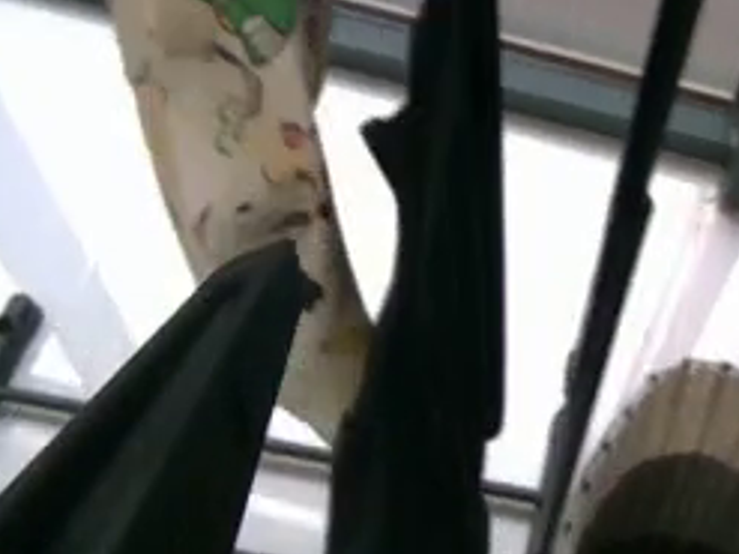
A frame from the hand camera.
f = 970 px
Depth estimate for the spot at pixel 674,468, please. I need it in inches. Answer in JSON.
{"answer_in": 36.0}
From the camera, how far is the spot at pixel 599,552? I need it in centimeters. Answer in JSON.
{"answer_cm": 94.2}
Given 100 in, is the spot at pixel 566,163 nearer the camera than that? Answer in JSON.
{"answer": true}
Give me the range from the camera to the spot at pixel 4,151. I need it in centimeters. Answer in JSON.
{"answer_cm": 144.5}
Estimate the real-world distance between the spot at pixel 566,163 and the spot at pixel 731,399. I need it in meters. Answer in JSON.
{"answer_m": 0.698}
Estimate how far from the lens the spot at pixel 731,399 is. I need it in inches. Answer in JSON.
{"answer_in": 32.3}
